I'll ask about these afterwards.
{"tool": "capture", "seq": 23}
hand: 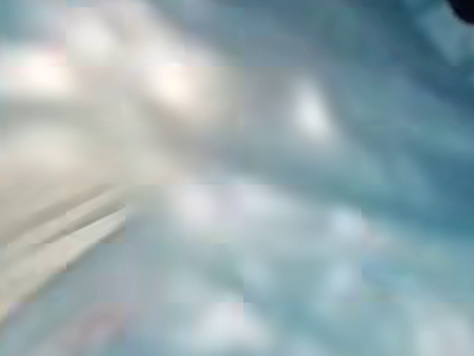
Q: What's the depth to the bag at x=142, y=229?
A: 11.4 centimetres.
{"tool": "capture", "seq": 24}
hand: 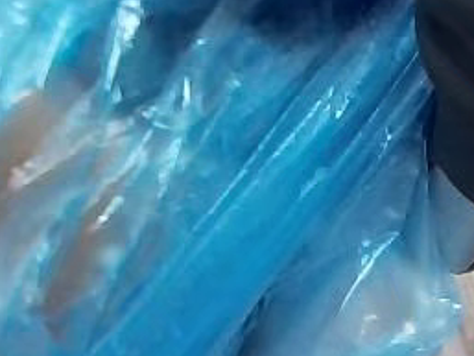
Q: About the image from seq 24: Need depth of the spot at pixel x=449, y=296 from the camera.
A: 9.4 centimetres.
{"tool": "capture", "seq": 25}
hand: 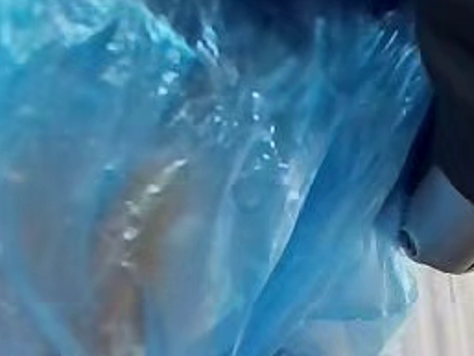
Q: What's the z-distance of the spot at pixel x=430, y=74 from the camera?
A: 7.2 centimetres.
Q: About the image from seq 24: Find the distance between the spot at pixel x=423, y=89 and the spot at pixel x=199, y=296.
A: 4.8 centimetres.
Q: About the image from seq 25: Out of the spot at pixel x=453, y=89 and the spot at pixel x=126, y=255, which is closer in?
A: The spot at pixel x=453, y=89.
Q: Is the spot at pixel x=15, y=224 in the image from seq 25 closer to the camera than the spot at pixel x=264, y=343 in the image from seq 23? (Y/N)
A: Y.
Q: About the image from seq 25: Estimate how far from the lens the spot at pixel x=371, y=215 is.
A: 8.9 centimetres.
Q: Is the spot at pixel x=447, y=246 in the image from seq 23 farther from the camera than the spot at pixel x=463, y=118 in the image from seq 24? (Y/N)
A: Y.
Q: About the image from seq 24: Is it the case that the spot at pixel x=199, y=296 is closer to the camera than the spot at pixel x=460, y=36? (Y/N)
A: N.
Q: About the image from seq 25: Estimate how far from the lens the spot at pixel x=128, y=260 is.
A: 9.2 centimetres.
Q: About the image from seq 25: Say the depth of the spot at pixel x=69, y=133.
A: 9.0 centimetres.
